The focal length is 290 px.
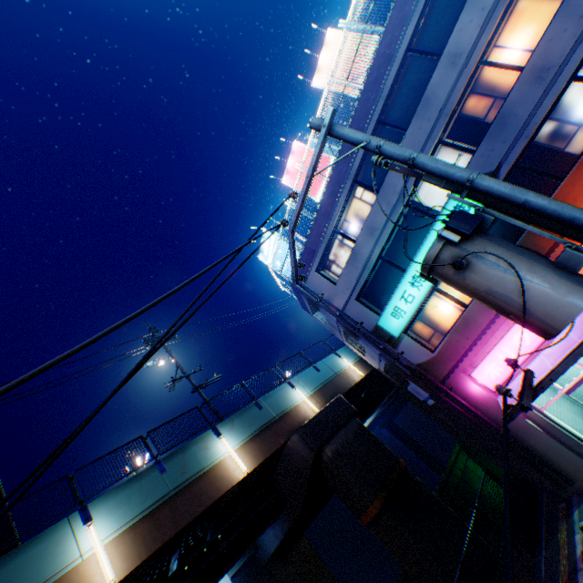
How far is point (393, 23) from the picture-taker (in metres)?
12.3

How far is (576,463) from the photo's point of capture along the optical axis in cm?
1100

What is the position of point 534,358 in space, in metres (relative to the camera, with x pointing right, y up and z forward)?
(9.73, -2.68, 11.69)

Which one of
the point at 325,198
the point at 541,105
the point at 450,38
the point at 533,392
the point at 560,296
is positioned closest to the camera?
the point at 560,296

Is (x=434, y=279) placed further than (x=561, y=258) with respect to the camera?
Yes

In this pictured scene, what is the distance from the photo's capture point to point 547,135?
1036cm

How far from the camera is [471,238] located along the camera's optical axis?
3555 millimetres

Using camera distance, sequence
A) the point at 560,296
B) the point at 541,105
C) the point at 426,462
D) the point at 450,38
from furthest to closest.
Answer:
the point at 426,462
the point at 450,38
the point at 541,105
the point at 560,296

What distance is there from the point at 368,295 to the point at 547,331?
13001 mm

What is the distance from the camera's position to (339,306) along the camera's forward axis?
16.7m

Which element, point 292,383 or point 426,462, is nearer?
point 292,383

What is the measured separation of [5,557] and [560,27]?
2300cm

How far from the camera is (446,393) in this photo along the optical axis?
13273mm

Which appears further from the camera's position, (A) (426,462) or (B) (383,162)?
(A) (426,462)

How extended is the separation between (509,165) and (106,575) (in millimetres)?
18755

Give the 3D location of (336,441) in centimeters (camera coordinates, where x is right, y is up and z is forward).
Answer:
(215, -715, 1391)

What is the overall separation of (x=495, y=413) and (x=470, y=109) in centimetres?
1260

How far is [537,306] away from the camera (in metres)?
3.15

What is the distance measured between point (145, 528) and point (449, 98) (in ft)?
62.8

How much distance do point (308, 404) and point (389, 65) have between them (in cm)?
1686

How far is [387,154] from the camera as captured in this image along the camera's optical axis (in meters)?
4.18

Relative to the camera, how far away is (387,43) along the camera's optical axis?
1263 centimetres

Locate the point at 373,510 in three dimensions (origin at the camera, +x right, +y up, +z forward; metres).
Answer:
(3.38, -9.00, 11.97)
